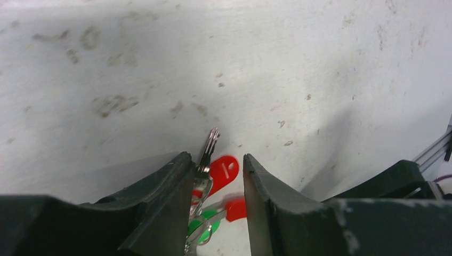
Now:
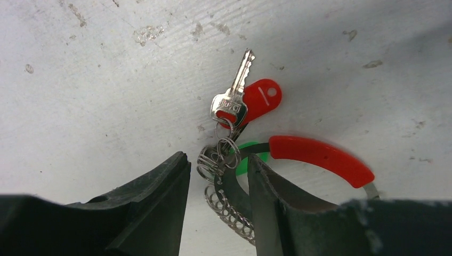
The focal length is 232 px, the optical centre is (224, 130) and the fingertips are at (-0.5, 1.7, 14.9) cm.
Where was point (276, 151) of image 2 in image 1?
[231, 217]
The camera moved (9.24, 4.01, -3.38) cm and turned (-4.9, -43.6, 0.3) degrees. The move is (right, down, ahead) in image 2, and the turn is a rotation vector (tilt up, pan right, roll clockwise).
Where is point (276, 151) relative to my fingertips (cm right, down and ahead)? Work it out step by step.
Match in image 1: (231, 217)
Lens distortion: small
With the camera's turn undone = (231, 217) rotated by (4.9, 43.6, -0.3) degrees = (455, 224)
Parallax in x = 455 − 276 = 179 px
Pixels from centre = 455 − 224 = 231 px
Depth = (focal length × move right − pixels from centre × move ahead) ÷ parallax = (232 × 9.24 − 231 × (-3.38)) ÷ 179 = (2143.68 − (-780.78)) ÷ 179 = 2924.46 ÷ 179 = 16.3 cm
Right of the camera = (x − centre x) × depth ÷ focal length = (276 − 224) × 16.3 ÷ 232 = 3.7 cm
Down from the camera = (y − centre y) × depth ÷ focal length = (151 − 130) × 16.3 ÷ 232 = 1.5 cm
From the fingertips = (right, down, depth) − fingertips = (3.7, 1.5, 16.3) − (-0.5, 1.7, 14.9) = (4.2, -0.2, 1.4) cm
Between the fingers? maybe
